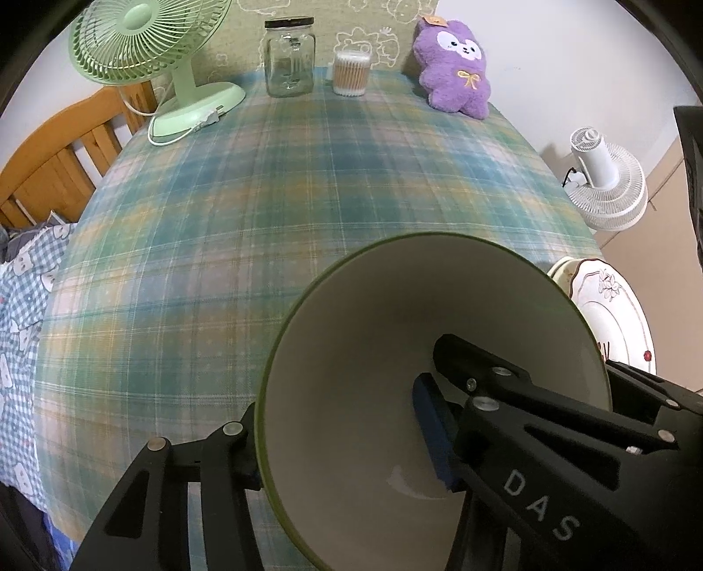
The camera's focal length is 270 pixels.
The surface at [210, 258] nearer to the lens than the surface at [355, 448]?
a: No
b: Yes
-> a
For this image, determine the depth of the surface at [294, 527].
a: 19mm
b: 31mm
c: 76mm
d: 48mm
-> d
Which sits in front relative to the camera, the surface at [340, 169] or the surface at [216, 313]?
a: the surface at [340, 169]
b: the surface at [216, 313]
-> b
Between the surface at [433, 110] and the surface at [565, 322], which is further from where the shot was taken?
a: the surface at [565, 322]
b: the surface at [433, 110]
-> b
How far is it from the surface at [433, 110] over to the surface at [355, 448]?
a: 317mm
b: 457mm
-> b
